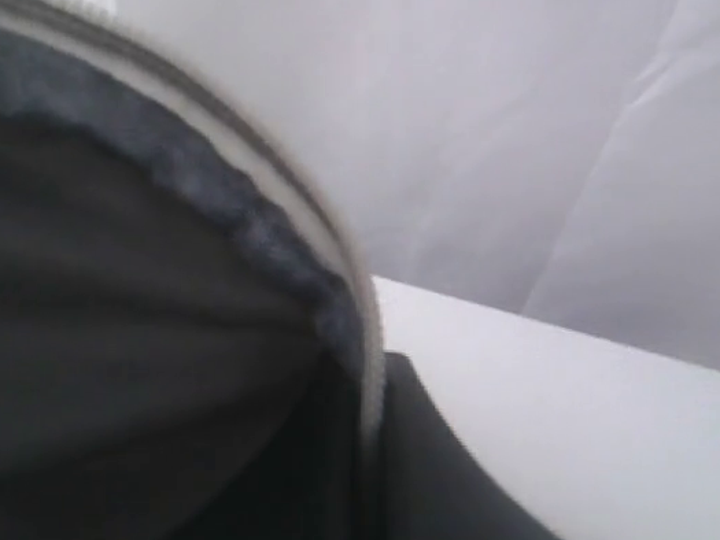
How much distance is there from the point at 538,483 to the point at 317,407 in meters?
0.194

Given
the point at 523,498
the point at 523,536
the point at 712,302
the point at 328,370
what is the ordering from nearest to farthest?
the point at 523,536, the point at 328,370, the point at 523,498, the point at 712,302

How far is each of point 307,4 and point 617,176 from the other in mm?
166

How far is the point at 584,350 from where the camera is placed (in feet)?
1.059

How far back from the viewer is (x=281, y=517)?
0.243 ft

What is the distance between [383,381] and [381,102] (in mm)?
245

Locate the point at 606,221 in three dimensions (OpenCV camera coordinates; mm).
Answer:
(125, -25, 353)

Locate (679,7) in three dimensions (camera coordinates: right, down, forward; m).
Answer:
(0.125, -0.103, 0.270)

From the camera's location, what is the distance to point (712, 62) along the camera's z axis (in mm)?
283

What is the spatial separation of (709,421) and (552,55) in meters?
0.170

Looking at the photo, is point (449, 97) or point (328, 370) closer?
point (328, 370)

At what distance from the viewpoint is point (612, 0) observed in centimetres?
27.3

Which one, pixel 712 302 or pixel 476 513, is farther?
pixel 712 302

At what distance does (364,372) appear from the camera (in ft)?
0.364

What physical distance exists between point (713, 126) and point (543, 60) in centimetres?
8.0

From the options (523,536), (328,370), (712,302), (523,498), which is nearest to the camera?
(523,536)

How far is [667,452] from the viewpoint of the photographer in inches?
11.41

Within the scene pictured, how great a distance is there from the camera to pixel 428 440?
0.302 ft

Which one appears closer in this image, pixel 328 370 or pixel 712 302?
pixel 328 370

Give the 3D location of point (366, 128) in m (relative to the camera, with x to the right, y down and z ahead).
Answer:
(0.003, -0.071, 0.344)

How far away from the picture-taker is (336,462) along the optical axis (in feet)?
0.283

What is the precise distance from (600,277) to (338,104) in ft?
0.557

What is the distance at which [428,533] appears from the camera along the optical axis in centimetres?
7.2
